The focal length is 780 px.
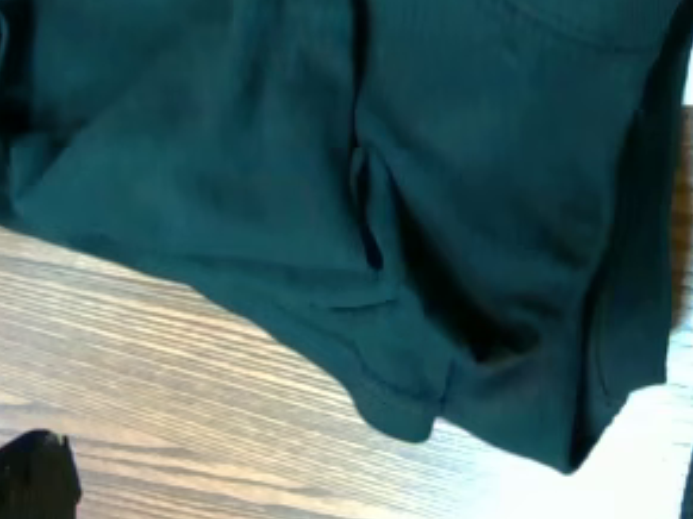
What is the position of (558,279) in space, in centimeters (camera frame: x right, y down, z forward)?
(5.9, 0.5, 21.4)

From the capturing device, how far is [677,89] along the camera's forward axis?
19.6 centimetres

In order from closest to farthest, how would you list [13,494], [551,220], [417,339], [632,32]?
[13,494] < [632,32] < [551,220] < [417,339]

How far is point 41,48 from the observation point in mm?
295

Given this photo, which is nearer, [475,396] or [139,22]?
[475,396]

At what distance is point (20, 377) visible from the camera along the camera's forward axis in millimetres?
433

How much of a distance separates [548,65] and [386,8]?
0.164 feet

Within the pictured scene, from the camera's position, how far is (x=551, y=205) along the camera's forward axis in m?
0.21

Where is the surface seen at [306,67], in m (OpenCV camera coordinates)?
(-0.012, -0.058, 0.230)

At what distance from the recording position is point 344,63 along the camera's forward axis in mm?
224

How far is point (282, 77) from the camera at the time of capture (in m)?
0.23

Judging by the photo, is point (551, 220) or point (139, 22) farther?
point (139, 22)

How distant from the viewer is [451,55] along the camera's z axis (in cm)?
21.1

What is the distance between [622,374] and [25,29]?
0.817 feet

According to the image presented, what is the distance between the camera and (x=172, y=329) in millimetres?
352

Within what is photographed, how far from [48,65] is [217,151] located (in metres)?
0.10

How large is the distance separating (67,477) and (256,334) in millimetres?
229

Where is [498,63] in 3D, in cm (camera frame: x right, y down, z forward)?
(4.2, -5.4, 20.5)

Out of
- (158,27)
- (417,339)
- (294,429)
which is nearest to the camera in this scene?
(417,339)

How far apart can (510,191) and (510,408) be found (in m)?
0.07

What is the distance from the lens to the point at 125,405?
15.52 inches

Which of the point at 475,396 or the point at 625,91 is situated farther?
the point at 475,396

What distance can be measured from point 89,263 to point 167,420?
85 millimetres
